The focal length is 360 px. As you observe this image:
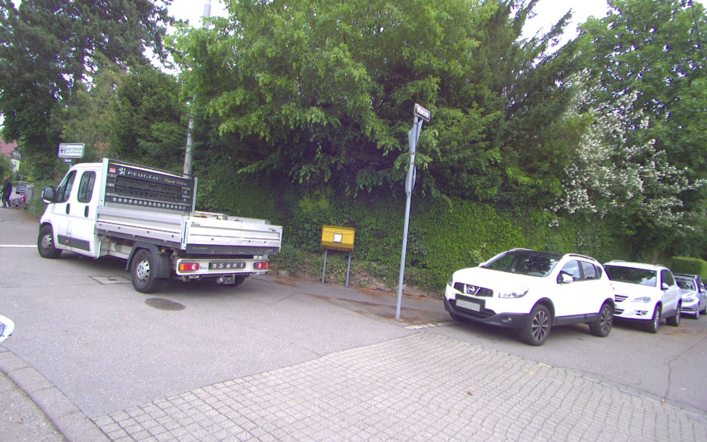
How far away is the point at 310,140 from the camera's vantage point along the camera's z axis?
30.8ft

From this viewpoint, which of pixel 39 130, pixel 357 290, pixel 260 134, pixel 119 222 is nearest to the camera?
pixel 119 222

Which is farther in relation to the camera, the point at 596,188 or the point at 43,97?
the point at 43,97

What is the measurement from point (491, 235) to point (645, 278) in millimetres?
5600

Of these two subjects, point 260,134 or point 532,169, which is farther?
point 532,169

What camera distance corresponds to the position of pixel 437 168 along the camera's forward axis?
9.59 metres

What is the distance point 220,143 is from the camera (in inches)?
384

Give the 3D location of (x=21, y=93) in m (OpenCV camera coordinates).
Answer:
(-15.06, -5.97, 16.43)

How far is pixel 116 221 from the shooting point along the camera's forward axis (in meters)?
6.56

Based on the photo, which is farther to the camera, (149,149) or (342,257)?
(149,149)

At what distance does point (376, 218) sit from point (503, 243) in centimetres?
358

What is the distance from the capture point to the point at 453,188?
9.50 metres

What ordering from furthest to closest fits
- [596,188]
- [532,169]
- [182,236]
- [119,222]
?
[596,188], [532,169], [119,222], [182,236]

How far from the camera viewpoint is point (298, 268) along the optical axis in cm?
992

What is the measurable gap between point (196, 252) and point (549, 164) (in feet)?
28.8

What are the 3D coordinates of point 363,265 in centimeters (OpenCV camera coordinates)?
(23, 89, 971)

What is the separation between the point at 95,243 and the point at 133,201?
3.42 ft

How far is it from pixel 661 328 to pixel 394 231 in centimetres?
762

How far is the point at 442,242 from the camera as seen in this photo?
31.4 ft

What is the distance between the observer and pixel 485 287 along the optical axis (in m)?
6.17

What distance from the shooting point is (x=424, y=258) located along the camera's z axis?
31.5ft

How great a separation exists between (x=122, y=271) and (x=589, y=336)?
9858 mm

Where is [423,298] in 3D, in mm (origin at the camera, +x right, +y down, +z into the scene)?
(1820, 1729, 9650)
